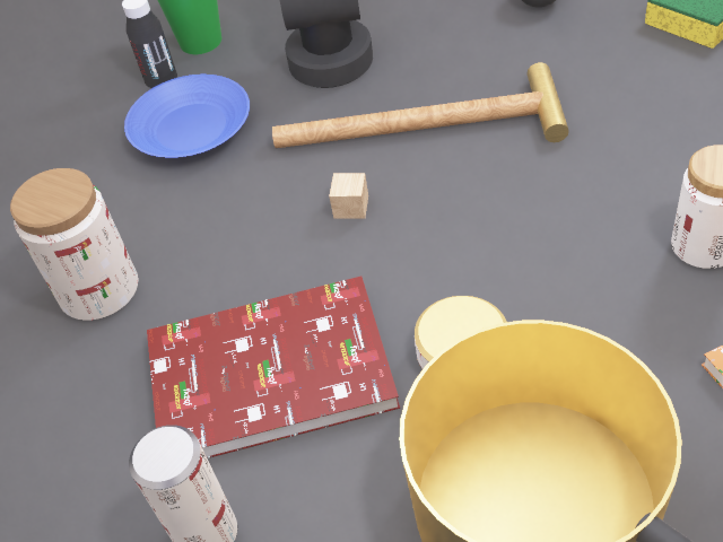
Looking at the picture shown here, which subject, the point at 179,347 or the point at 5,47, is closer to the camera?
the point at 179,347

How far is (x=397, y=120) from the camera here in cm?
106.4

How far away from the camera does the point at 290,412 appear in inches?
32.63

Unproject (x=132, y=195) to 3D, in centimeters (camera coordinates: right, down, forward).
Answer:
(-25.9, -8.5, 106.6)

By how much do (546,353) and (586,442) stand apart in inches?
3.50

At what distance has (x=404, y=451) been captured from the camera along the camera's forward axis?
2.238ft

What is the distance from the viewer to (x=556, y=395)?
80.9 centimetres

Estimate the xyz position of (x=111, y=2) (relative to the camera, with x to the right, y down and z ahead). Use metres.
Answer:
(-0.355, -0.381, 1.336)

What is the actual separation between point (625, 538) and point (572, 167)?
1.605 feet

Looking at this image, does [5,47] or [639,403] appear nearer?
[639,403]

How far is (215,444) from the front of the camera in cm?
81.7

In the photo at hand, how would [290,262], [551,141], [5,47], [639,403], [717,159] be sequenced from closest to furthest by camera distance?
[639,403] → [717,159] → [290,262] → [551,141] → [5,47]

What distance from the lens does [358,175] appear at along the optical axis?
995 mm

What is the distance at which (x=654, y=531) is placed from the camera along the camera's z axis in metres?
0.621

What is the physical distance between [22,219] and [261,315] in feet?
0.773

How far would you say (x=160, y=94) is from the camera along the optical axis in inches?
45.43

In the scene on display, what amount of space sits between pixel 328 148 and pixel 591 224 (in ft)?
1.025
